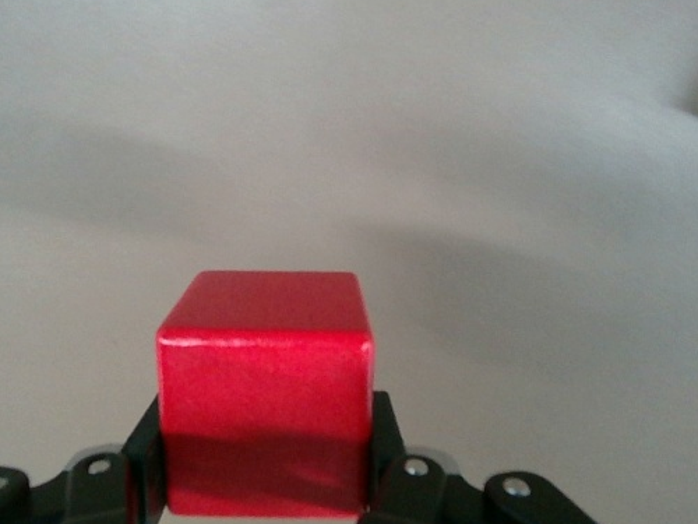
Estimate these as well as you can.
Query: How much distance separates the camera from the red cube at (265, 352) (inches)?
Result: 4.7in
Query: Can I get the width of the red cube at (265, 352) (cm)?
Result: 4.8cm
